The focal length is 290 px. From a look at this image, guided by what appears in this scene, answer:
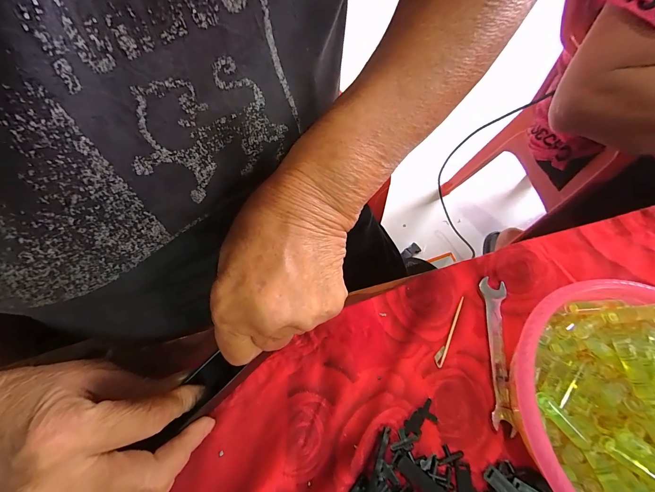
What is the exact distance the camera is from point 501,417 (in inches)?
8.50

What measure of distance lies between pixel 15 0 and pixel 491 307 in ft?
1.01

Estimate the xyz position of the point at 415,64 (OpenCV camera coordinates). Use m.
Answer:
(0.048, -0.099, 0.156)

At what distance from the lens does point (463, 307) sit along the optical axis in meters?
0.25

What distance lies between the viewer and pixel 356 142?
0.523 ft

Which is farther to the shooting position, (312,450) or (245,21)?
(312,450)

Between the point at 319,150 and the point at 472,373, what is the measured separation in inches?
8.15

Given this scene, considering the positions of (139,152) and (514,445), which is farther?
(514,445)

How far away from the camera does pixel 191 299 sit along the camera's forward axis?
218mm

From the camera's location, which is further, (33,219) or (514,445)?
(514,445)

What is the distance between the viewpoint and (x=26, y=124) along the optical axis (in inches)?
3.81

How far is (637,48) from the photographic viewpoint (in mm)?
313

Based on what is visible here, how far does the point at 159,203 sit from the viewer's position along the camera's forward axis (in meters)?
0.15

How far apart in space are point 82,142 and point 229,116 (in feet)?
0.21

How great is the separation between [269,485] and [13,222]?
20.3 cm

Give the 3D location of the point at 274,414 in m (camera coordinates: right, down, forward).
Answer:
(-0.039, 0.124, 0.211)

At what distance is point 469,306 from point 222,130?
23.3 centimetres

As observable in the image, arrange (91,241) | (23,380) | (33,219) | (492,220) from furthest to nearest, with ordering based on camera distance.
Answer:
(492,220) → (23,380) → (91,241) → (33,219)

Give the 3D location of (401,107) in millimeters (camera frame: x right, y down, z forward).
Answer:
(42, -77, 161)

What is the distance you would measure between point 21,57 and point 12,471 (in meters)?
0.18

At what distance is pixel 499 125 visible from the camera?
678 mm

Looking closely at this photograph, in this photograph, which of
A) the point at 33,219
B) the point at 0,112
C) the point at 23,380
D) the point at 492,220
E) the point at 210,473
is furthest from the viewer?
the point at 492,220

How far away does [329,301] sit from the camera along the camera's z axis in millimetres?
163
